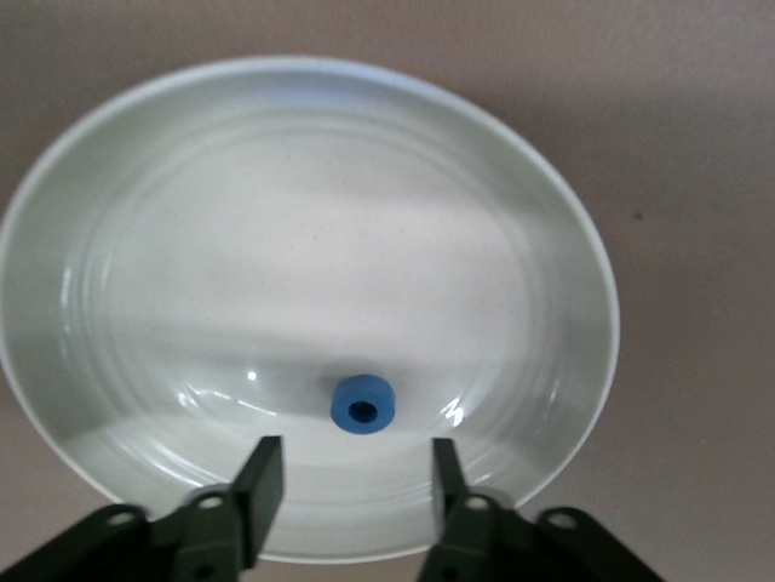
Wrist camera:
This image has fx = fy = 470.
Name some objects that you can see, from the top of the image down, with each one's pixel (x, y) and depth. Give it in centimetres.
white bowl: [357, 266]; 15.9 cm
blue cylinder: [361, 404]; 18.5 cm

